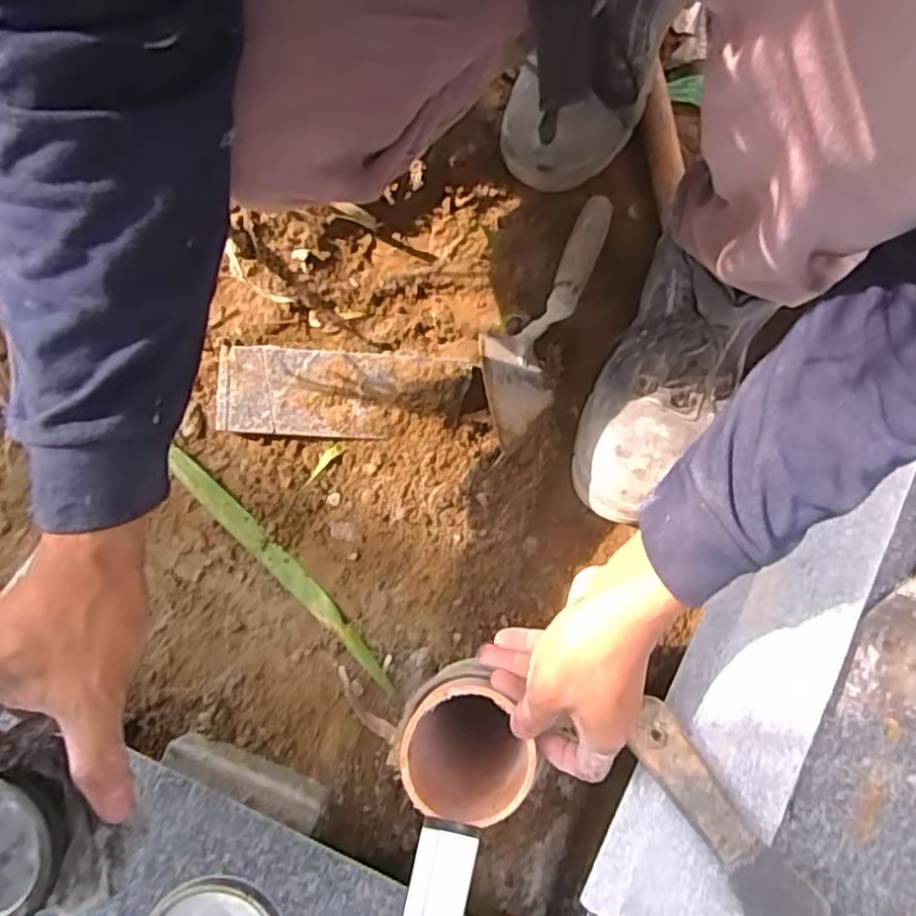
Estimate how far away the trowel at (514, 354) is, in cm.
56.3
